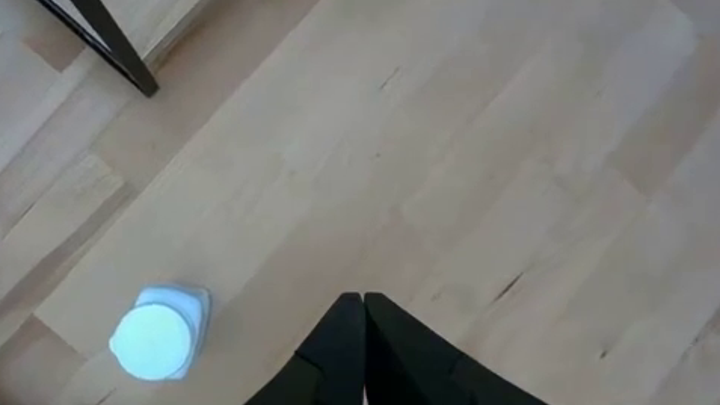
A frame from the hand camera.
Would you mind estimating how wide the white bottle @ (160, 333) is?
A grasp on the white bottle @ (160, 333) requires a jaw opening of about 4.1 centimetres.
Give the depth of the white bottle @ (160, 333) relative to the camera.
The white bottle @ (160, 333) appears at a camera distance of 25.1 centimetres.
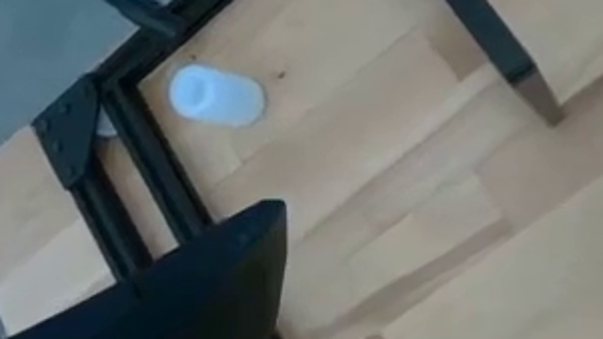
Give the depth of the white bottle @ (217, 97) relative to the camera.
The white bottle @ (217, 97) appears at a camera distance of 39.5 centimetres.
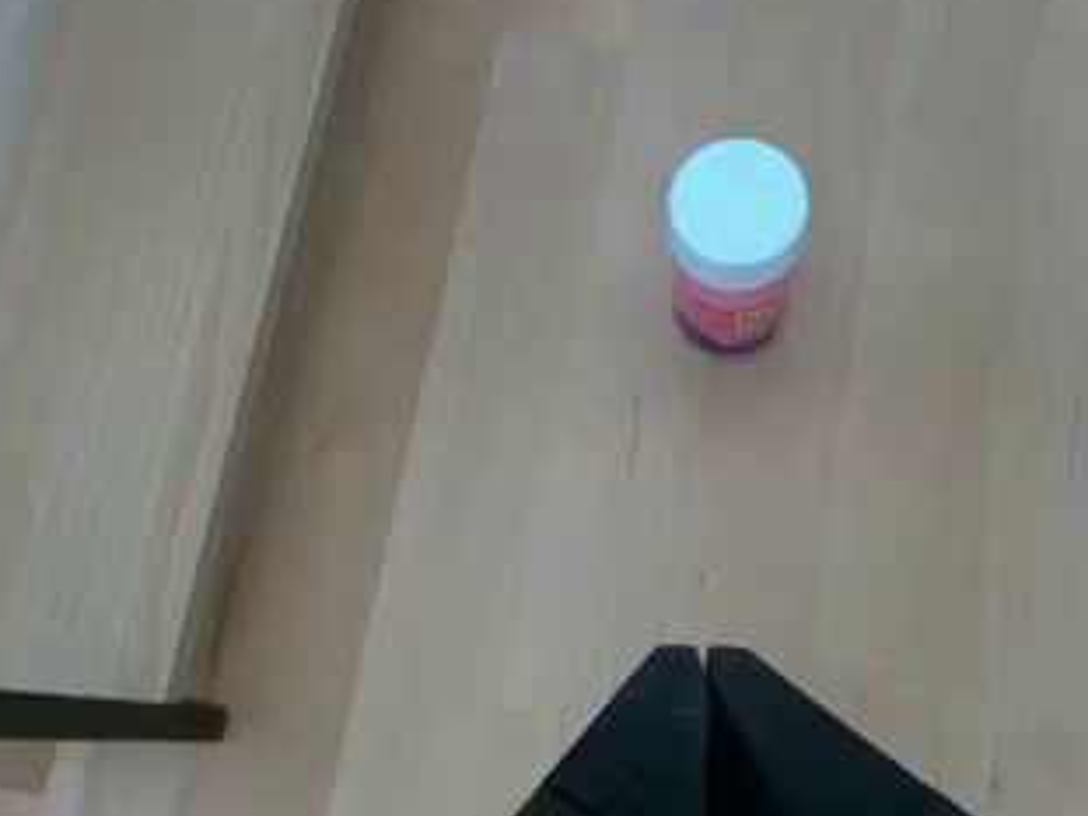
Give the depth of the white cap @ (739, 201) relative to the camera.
The white cap @ (739, 201) appears at a camera distance of 31.6 centimetres.
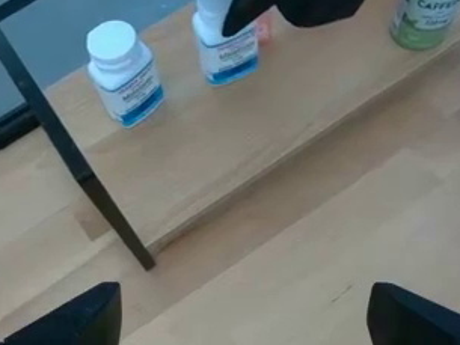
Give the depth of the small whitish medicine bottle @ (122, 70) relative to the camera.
The small whitish medicine bottle @ (122, 70) appears at a camera distance of 38.1 centimetres.
